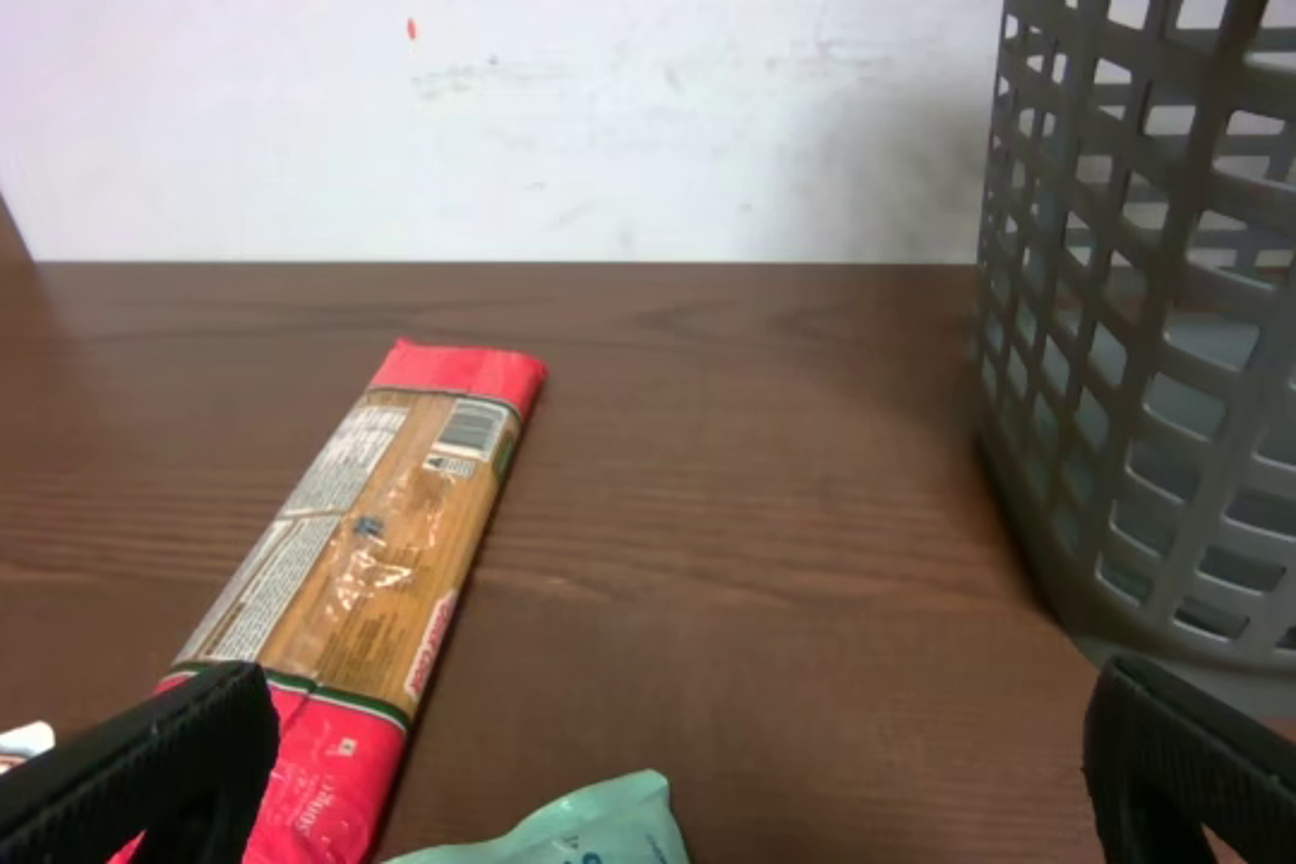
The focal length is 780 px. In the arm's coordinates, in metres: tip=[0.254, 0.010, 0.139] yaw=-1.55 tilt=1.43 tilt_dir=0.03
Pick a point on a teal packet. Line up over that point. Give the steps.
Teal packet: pixel (606, 826)
Where the gripper would land: below the picture
Error right in the picture ≈ -0.012 m
Error up in the picture ≈ 0.054 m
Picture right, in the arm's axes = (cos(yaw), sin(yaw)) = (cos(-1.55), sin(-1.55)) = (0.021, -1.000)
Picture up, in the arm's axes = (-sin(yaw), cos(yaw)) = (1.000, 0.021)
Move = error right × picture right + error up × picture up = -0.012 × (0.021, -1.000) + 0.054 × (1.000, 0.021) = (0.054, 0.013) m
Goal = tip + move = (0.254, 0.010) + (0.054, 0.013) = (0.308, 0.023) m
Length of the move = √(0.054² + 0.013²) = 0.056 m
Lined up before moving (within 0.02 m)? 0.056 ≥ 0.02, so no
